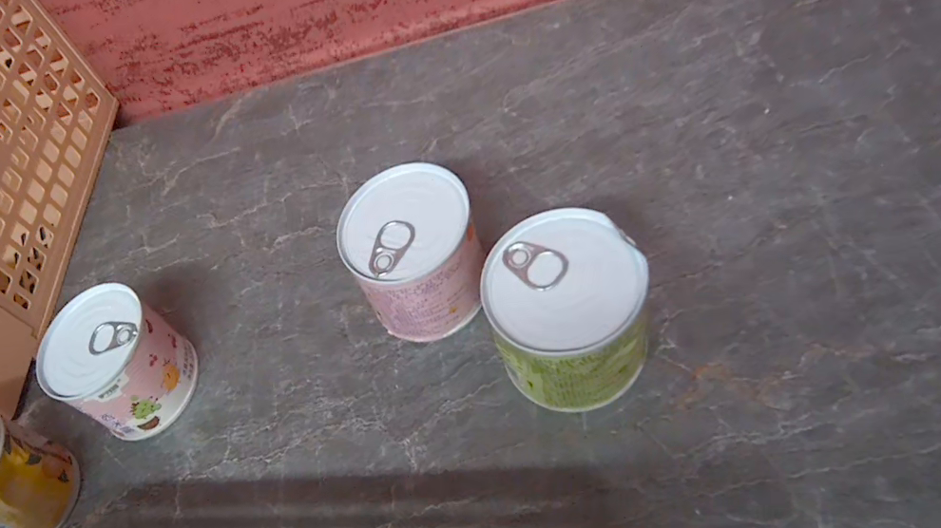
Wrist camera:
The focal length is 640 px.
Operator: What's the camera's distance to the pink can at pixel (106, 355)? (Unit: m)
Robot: ~0.379 m
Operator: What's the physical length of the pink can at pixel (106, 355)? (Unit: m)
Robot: ~0.097 m
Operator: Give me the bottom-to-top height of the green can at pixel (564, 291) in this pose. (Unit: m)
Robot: ~0.060 m
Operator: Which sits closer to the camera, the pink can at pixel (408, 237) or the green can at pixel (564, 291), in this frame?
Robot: The green can
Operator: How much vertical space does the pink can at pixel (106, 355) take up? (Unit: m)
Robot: ~0.060 m
